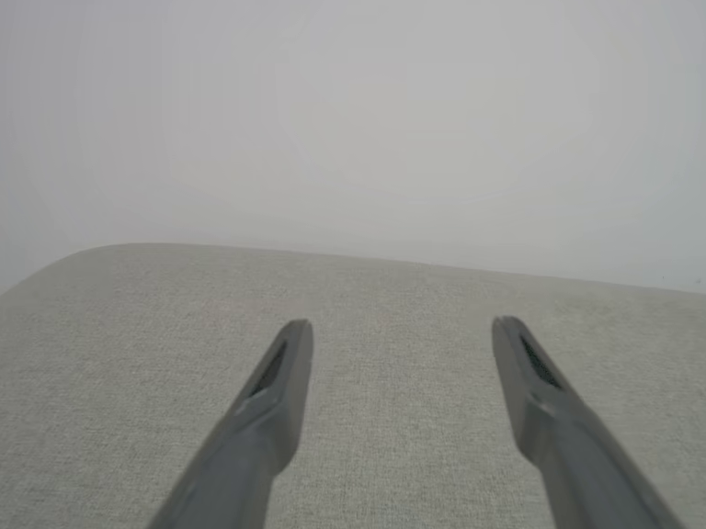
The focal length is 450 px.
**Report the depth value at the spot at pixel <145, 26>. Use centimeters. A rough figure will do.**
Somewhere near 59 cm.

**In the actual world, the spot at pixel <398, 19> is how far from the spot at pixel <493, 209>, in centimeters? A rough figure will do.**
Looks like 30 cm.

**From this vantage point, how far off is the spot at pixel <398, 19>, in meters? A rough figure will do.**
Close to 0.57 m.

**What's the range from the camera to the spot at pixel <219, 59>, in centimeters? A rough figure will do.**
Roughly 60 cm from the viewpoint.

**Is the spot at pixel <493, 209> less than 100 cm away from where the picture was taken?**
yes

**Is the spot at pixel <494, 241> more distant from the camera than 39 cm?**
yes

